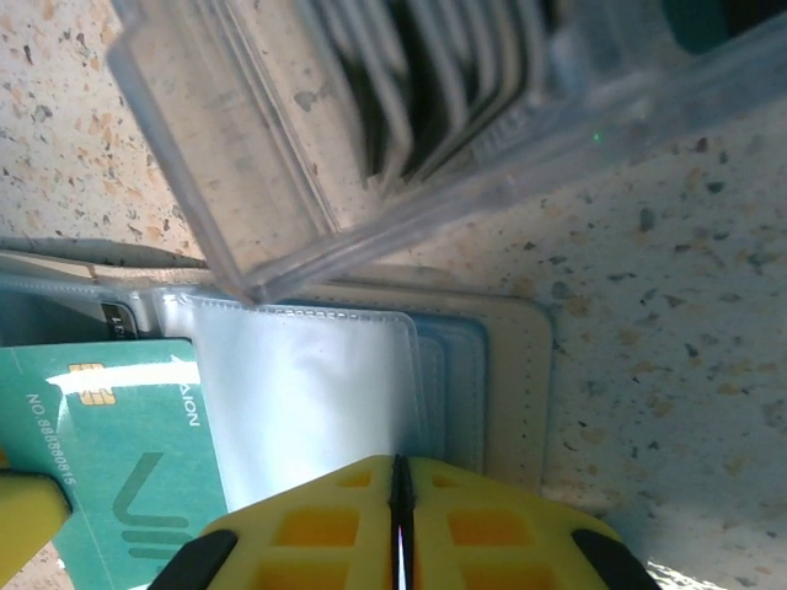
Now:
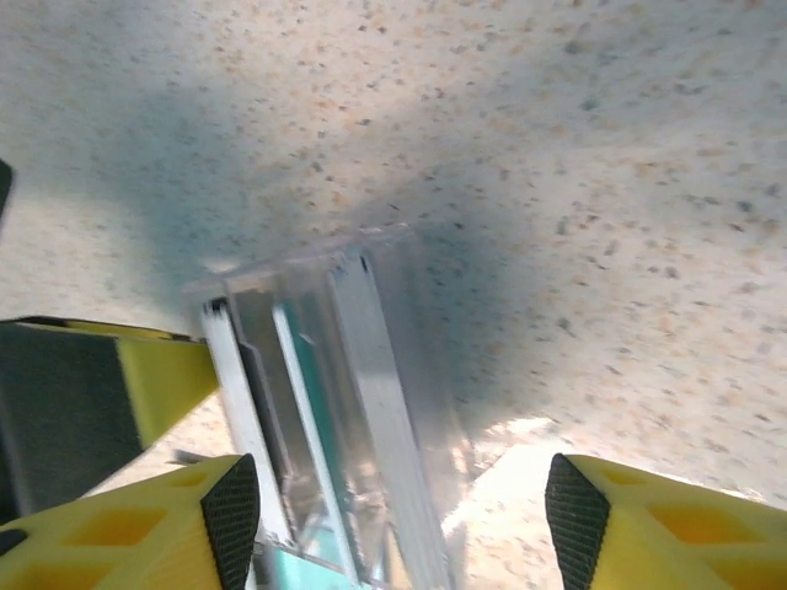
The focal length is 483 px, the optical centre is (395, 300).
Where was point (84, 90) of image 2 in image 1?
out of view
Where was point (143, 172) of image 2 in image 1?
out of view
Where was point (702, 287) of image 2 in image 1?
out of view
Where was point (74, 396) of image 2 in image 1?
out of view
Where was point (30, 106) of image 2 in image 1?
out of view
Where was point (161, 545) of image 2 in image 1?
on the gripper
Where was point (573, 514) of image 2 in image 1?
on the gripper
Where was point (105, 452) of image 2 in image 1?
moved
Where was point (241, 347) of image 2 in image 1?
moved
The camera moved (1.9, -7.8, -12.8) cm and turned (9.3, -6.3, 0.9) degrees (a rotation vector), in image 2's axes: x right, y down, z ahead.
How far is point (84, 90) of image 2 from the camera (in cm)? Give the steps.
Match in image 1: out of view, so can't triangulate
Depth by eye ≈ 25.6 cm
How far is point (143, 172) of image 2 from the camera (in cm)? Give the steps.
Match in image 1: out of view, so can't triangulate
Depth by eye ≈ 24.6 cm
